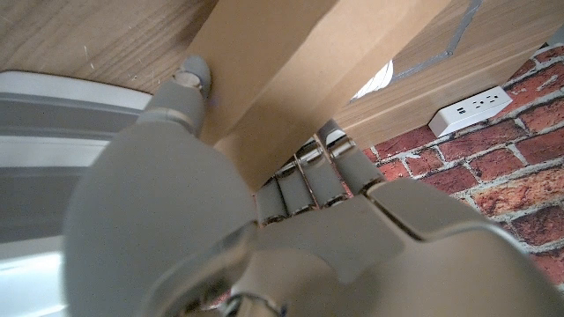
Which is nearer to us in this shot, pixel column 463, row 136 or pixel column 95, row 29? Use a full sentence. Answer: Comparing how far pixel column 463, row 136 and pixel column 95, row 29 are from the camera, the nearer is pixel column 95, row 29.
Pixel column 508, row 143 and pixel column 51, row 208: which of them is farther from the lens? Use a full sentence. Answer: From the camera's viewpoint, the farther of pixel column 508, row 143 and pixel column 51, row 208 is pixel column 508, row 143.
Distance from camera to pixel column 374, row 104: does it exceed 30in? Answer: no
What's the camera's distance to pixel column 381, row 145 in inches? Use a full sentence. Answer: Seen from the camera, pixel column 381, row 145 lies at a depth of 23.1in.
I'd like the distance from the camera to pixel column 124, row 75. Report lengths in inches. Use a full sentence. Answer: The z-distance from the camera to pixel column 124, row 75 is 8.4in.
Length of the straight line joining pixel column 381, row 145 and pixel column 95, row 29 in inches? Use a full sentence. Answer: The segment joining pixel column 381, row 145 and pixel column 95, row 29 has a length of 24.7in.
